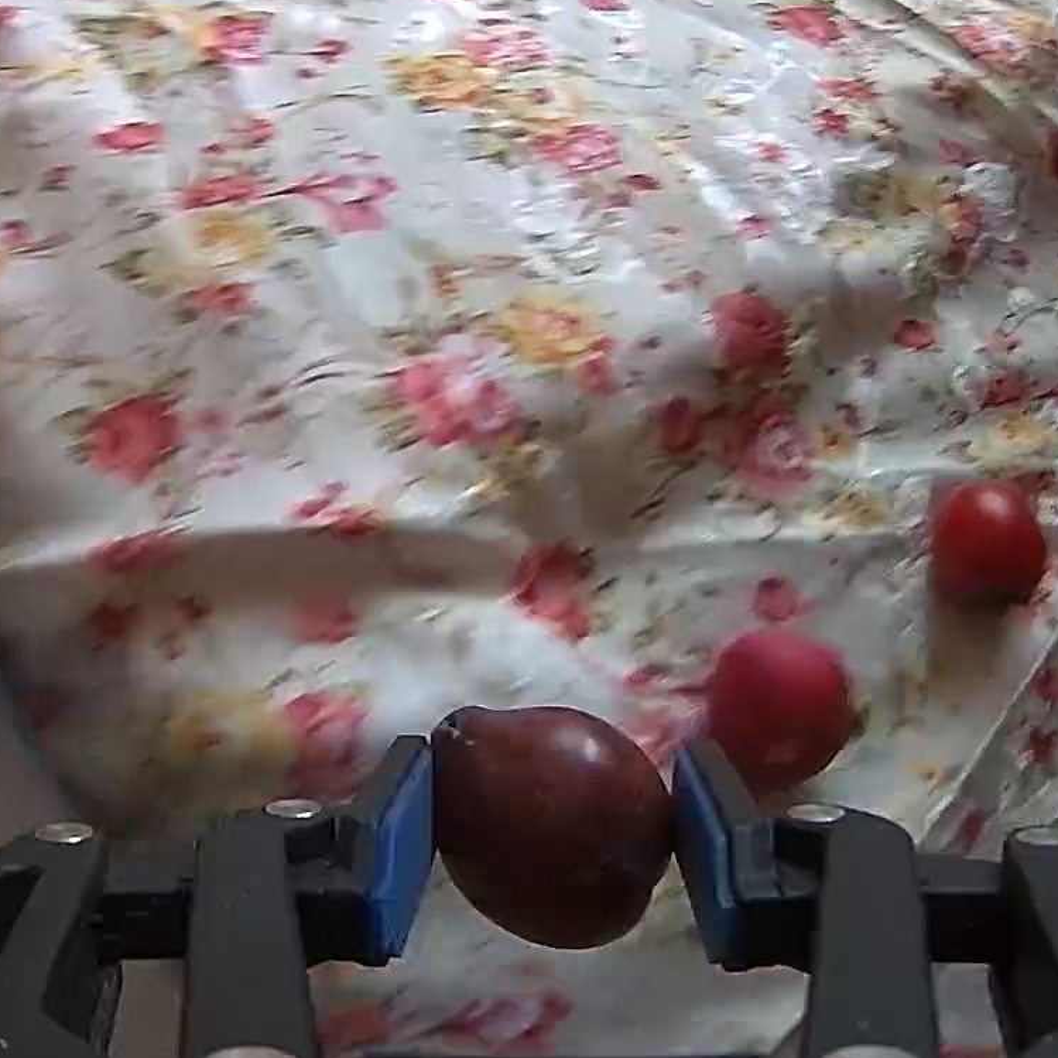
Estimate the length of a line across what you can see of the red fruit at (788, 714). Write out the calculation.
Real size ≈ 3.5 cm
Edges: (731, 641), (827, 765)
Apparent size = √((827 - 731)² + (765 - 641)²) = 157 px
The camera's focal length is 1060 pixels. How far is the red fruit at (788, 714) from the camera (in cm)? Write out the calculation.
Depth = focal length × real size / apparent size = 1060 × 3.5 / 157 = 23.6 cm
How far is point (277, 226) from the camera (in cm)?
25.2
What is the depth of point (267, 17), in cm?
28.4
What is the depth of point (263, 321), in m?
0.24
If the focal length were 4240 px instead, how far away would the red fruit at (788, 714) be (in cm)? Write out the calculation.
Depth = focal length × real size / apparent size = 4240 × 3.5 / 157 = 94.5 cm
